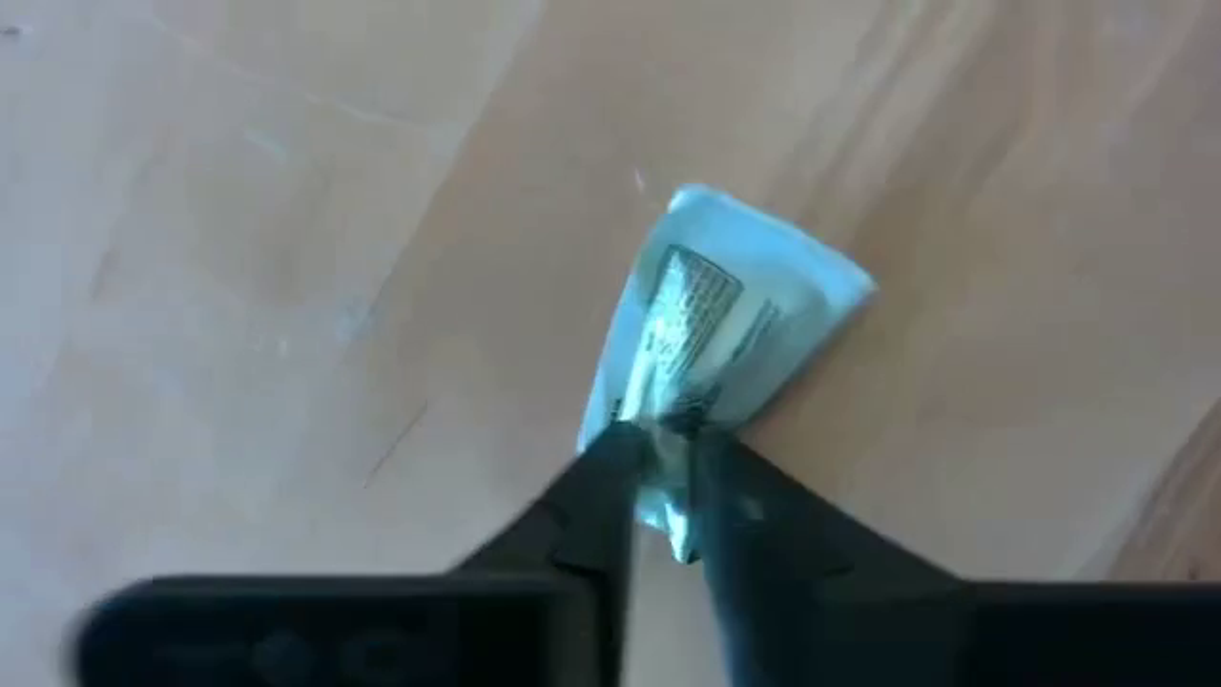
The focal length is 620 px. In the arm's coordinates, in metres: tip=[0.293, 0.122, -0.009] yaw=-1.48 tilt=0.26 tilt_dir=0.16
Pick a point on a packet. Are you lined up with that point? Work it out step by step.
Packet: pixel (716, 327)
Spot straight below the gripper: (672, 457)
Offset right in the picture ≈ 0.005 m
Offset up in the picture ≈ 0.024 m
Picture right, in the arm's axes = (cos(yaw), sin(yaw)) = (cos(-1.48), sin(-1.48)) = (0.091, -0.996)
Picture up, in the arm's axes = (-sin(yaw), cos(yaw)) = (0.996, 0.091)
Move = offset right × picture right + offset up × picture up = 0.005 × (0.091, -0.996) + 0.024 × (0.996, 0.091) = (0.024, -0.003) m
Target = tip + move = (0.293, 0.122) + (0.024, -0.003) = (0.317, 0.119) m
Length of the move = √(0.024² + (-0.003)²) = 0.024 m
Lined up (within 0.02 m)? 0.024 ≥ 0.02, so no
